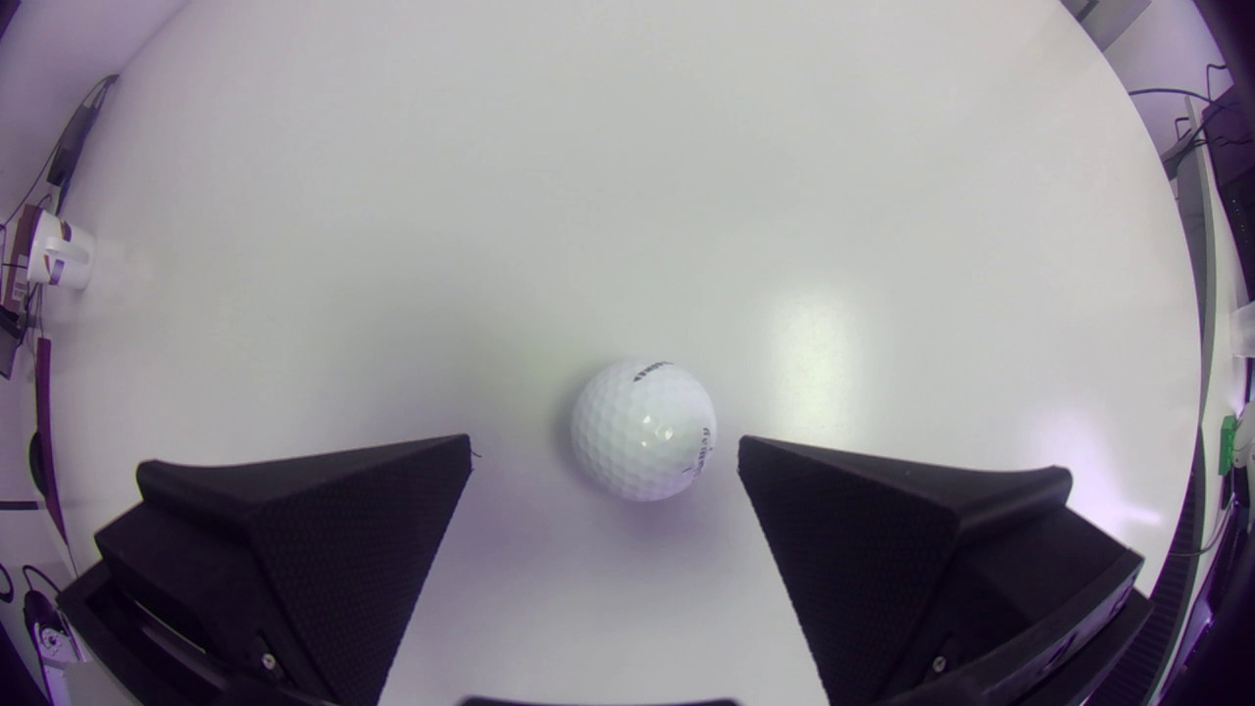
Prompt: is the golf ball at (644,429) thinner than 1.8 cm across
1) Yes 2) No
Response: 2)

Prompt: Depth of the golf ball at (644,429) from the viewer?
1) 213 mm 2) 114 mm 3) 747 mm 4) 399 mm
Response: 2)

